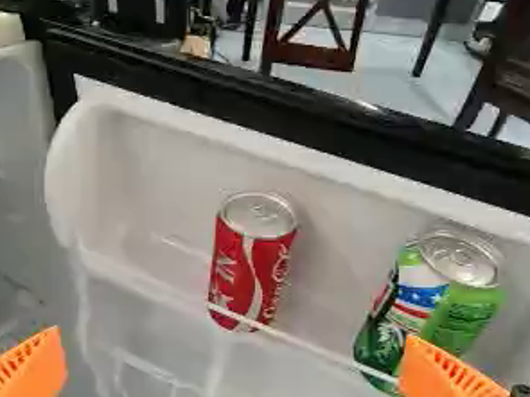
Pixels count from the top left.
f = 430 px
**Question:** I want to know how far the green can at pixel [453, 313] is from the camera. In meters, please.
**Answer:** 0.247 meters.

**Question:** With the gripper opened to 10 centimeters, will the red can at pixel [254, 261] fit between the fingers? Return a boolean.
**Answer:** True

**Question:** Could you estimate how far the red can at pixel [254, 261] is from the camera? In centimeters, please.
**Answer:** 28.9 centimeters.

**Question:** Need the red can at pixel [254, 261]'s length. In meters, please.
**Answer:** 0.093 meters.

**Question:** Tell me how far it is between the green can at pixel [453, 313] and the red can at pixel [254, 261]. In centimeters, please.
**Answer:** 12.4 centimeters.

